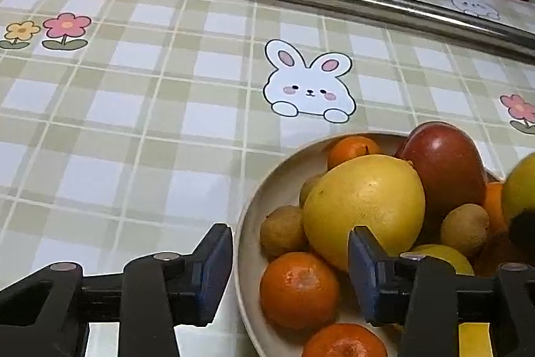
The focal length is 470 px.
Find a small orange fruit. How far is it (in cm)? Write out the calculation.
Position in the image: (298, 290)
Opposite edges: (259, 290), (339, 290)
Span in the image = 339 − 259 = 80 px
True span ≈ 3.7 cm
Depth = focal length × true span / span in the image = 470 × 3.7 / 80 = 21.7 cm
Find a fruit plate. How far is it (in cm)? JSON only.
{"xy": [281, 347], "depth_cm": 20.4}
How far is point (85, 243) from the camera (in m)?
0.23
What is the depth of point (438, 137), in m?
0.26
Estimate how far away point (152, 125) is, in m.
0.30
